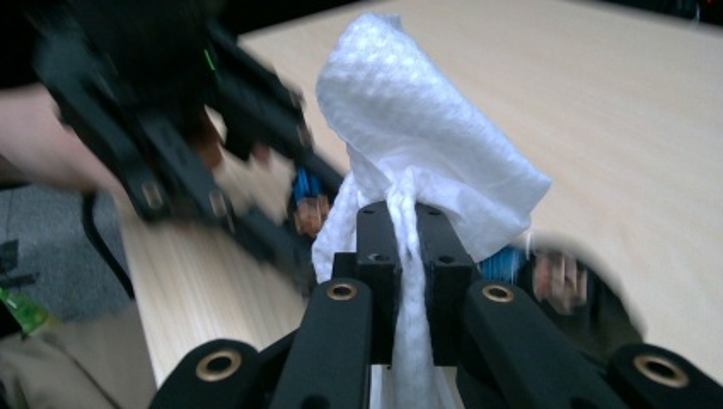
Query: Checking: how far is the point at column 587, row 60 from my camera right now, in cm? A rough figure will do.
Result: About 37 cm from the camera.
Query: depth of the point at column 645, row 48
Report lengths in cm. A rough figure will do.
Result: Roughly 39 cm from the viewpoint.
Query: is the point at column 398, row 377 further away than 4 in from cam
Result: no
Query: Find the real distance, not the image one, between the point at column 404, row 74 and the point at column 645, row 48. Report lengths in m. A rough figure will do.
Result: Close to 0.43 m.
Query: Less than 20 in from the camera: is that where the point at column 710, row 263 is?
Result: yes
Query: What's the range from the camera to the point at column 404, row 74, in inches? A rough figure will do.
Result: Maybe 4 in.
